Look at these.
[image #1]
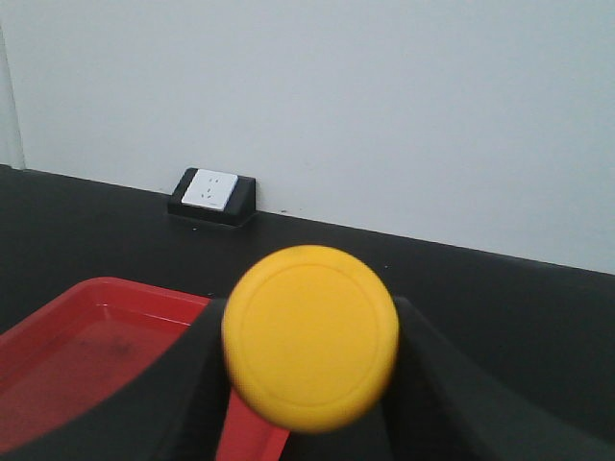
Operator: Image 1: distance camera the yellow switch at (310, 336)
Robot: around 0.099m
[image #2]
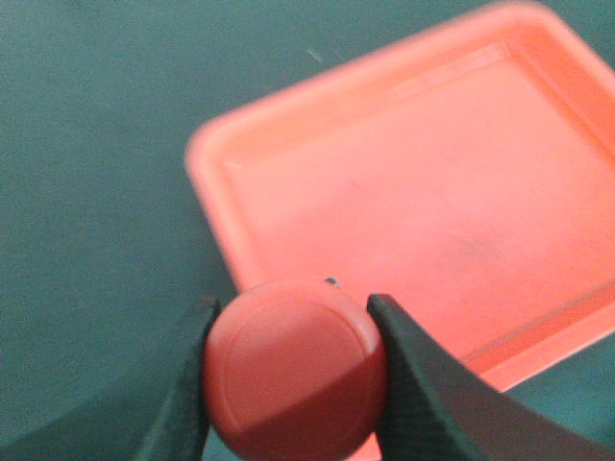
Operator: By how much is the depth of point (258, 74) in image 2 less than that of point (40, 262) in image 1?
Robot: 0.296m
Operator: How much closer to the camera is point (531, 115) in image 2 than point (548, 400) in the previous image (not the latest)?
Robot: 0.127m
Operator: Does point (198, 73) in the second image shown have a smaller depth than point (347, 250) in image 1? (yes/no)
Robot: yes
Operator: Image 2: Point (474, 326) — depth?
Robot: around 0.323m
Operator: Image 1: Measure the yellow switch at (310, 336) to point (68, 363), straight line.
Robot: around 0.515m
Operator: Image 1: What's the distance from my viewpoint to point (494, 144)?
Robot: around 0.780m
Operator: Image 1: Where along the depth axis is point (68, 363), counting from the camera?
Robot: around 0.522m
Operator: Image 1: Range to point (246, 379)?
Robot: around 0.096m
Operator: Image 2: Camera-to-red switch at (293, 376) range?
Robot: around 0.087m
